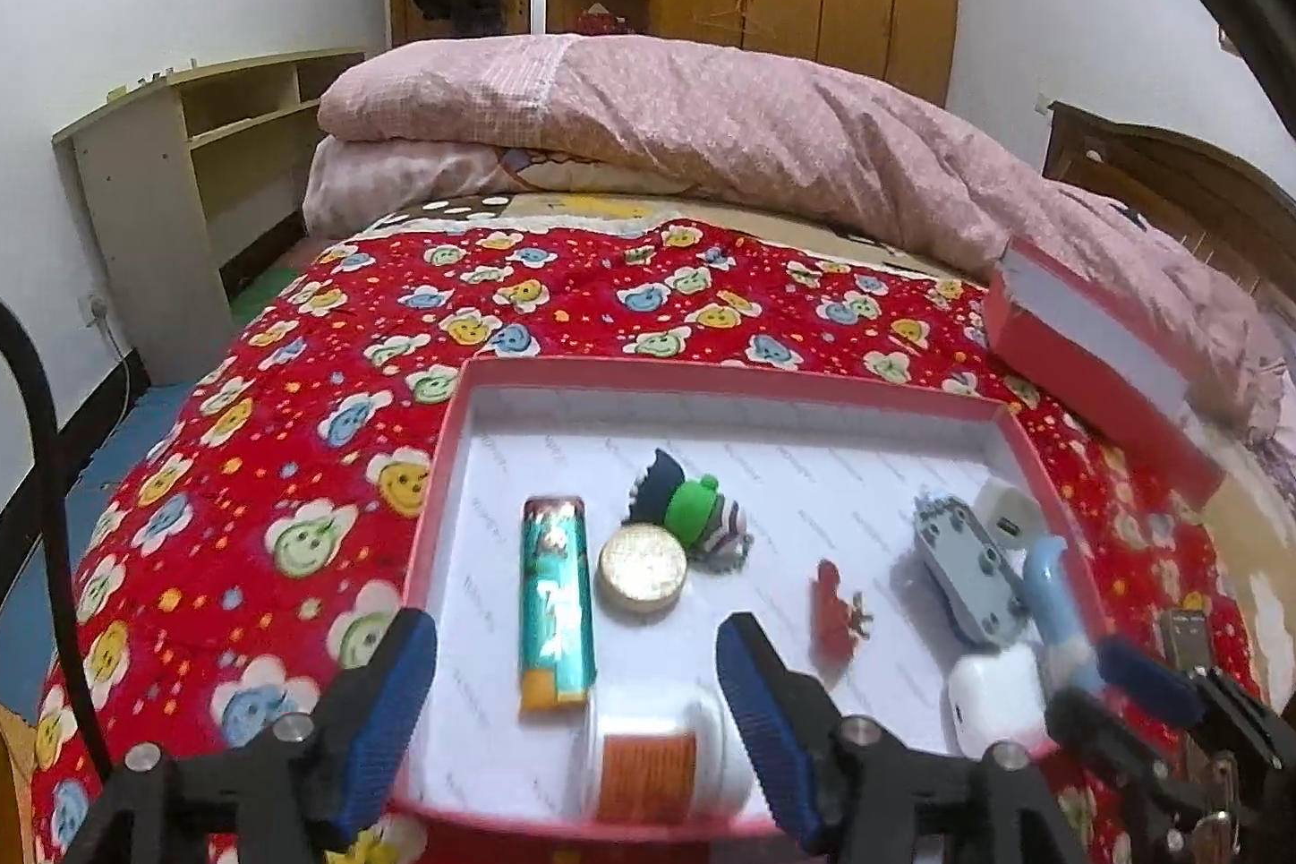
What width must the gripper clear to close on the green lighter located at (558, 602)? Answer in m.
0.024 m

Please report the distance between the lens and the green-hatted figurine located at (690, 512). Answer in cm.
The camera is 19.3 cm from the green-hatted figurine located at (690, 512).

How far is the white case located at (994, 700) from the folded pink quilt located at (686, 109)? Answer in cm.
Somewhere around 66.9 cm.

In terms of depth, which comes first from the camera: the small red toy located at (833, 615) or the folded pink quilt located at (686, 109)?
The small red toy sits closer.

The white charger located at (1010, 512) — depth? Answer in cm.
I'd estimate 18.5 cm.

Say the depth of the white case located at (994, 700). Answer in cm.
Estimated at 14.3 cm.

